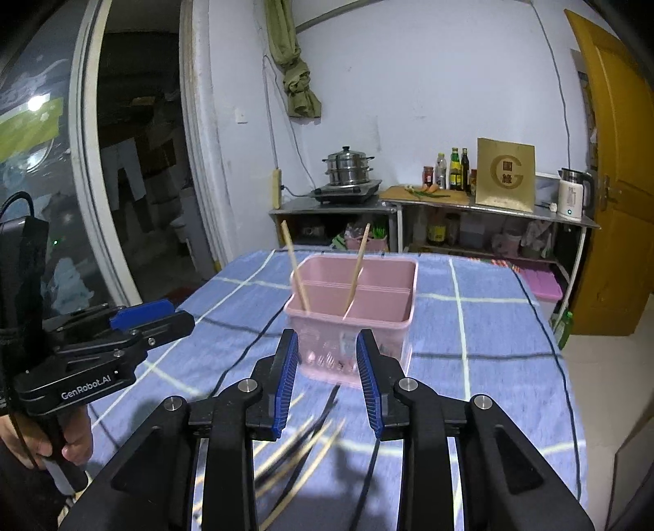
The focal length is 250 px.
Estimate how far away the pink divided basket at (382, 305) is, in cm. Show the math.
Real size ~ 13.6 cm
Edges: (287, 315), (410, 323)
Apparent size = sqrt((410 - 287)**2 + (323 - 315)**2) = 123 px
Depth = focal length * real size / apparent size = 250 * 13.6 / 123 = 27.6 cm
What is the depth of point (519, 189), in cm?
82.6
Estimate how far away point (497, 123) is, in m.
1.027
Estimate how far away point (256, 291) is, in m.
0.556
